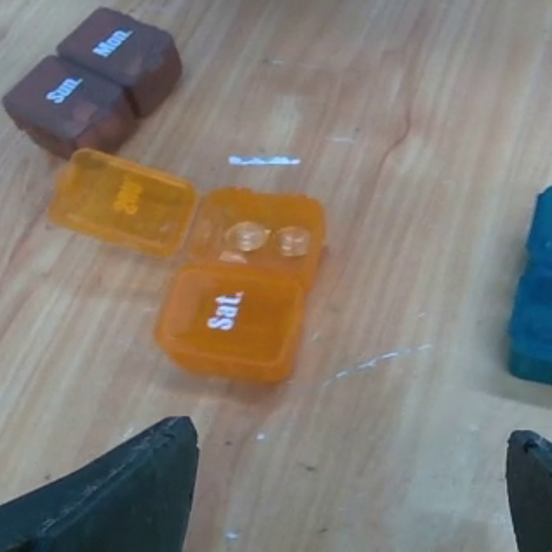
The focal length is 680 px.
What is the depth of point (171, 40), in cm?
24.5
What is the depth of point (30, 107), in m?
0.235
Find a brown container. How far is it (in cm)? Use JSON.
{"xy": [115, 46], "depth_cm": 24.5}
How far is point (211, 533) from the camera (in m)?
0.190
